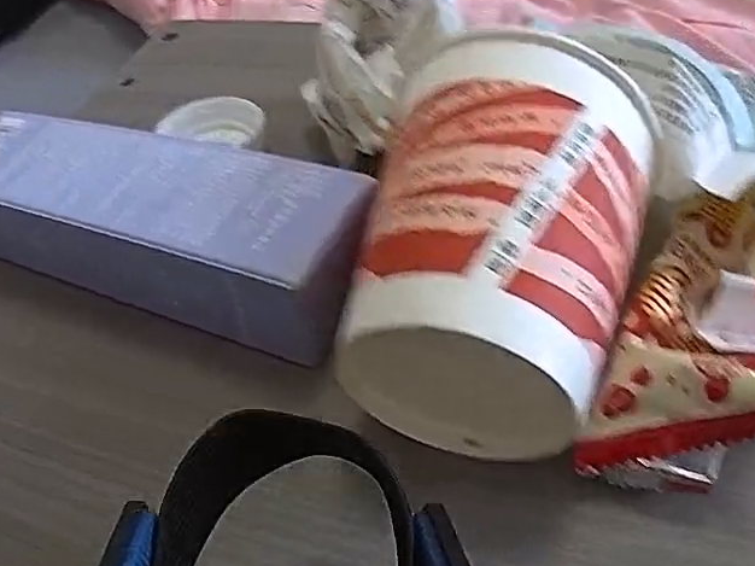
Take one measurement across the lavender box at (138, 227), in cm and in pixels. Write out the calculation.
Real size ≈ 5.2 cm
Opposite edges: (118, 303), (163, 134)
Size in the image = √((163 − 118)² + (303 − 134)²) = 175 px
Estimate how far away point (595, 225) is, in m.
0.140
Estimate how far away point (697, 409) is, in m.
0.138
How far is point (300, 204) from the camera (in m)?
0.186
